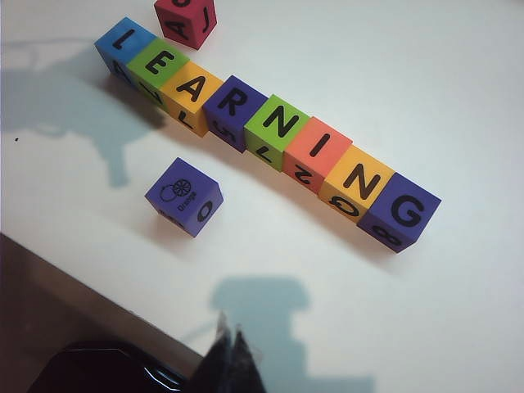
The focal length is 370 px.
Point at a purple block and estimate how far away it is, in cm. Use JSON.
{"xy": [397, 217], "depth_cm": 35.6}
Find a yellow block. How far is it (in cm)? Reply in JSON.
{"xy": [359, 176], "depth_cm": 37.1}
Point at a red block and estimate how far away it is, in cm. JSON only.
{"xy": [188, 20], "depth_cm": 44.0}
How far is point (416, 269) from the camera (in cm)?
38.9
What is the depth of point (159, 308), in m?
0.377
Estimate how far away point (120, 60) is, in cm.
41.7
